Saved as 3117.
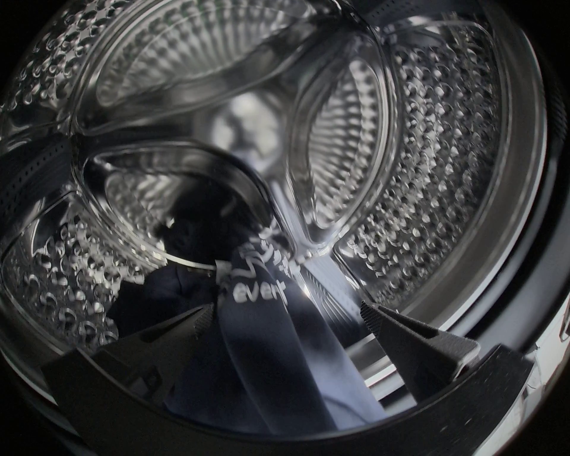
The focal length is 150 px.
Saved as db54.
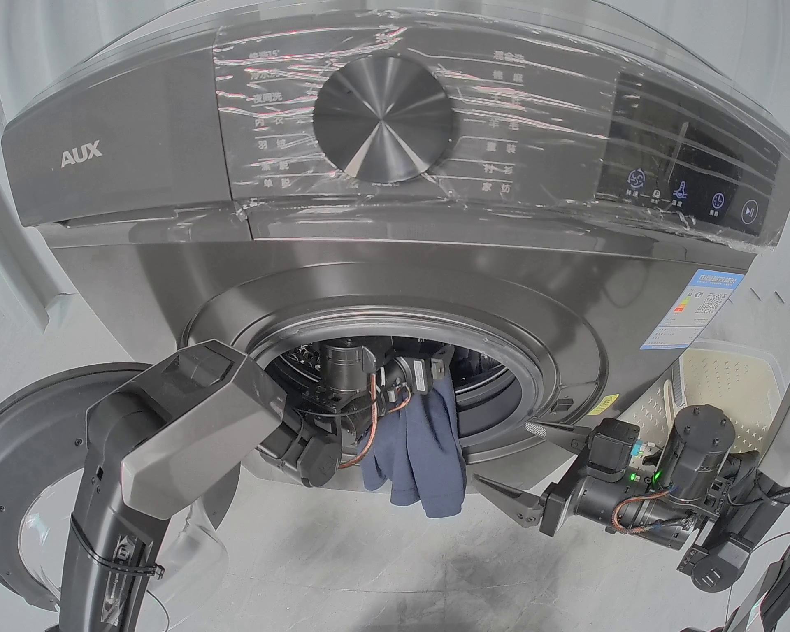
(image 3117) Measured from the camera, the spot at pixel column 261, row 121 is 15.2 cm away.
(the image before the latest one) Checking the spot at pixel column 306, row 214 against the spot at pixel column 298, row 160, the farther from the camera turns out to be the spot at pixel column 306, row 214.
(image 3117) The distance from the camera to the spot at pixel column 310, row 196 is 24.5 cm.
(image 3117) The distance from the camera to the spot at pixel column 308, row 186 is 23.0 cm.
